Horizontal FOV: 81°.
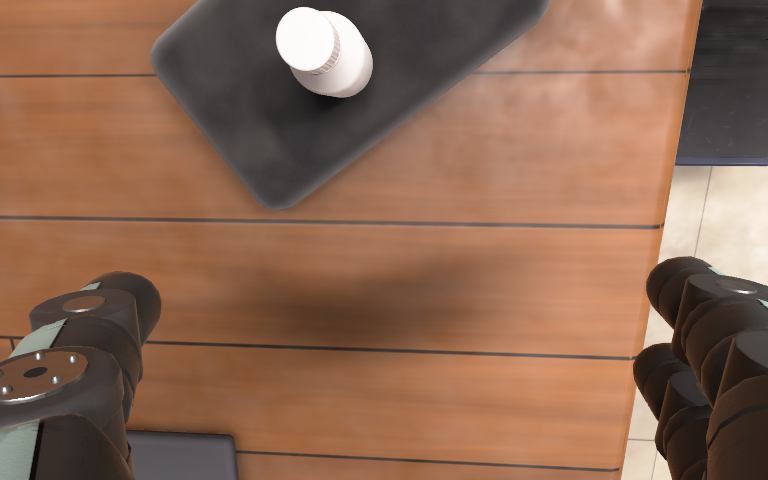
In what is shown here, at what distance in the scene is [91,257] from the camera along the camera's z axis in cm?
34.2

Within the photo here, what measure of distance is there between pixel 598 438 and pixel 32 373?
14.95 inches

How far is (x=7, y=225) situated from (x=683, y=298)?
0.425m

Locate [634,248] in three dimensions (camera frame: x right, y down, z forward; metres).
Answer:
(0.173, 0.006, 0.312)

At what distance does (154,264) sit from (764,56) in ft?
3.379

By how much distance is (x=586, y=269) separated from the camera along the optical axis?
318 mm

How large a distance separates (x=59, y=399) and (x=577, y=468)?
0.387 meters

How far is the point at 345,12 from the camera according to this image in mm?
252

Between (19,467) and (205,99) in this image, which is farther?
(205,99)

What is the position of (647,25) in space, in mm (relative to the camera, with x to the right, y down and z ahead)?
(160, -130, 275)

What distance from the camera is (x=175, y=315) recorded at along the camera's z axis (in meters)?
0.351

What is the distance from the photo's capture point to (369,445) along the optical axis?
14.58 inches

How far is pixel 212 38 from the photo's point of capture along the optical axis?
0.261 metres

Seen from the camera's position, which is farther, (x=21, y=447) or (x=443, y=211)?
(x=443, y=211)

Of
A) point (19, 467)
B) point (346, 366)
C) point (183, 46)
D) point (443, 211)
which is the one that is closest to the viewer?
point (19, 467)

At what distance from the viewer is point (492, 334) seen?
1.103 ft

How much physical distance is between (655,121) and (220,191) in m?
0.295

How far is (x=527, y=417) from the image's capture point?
35.3 cm

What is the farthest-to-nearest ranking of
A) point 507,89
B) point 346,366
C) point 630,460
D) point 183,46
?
point 630,460, point 346,366, point 507,89, point 183,46

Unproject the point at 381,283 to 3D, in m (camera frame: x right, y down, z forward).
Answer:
(-0.002, 0.032, 0.332)

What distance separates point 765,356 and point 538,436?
313mm

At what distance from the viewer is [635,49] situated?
27.9 cm

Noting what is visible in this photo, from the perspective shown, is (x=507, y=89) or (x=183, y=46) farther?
(x=507, y=89)
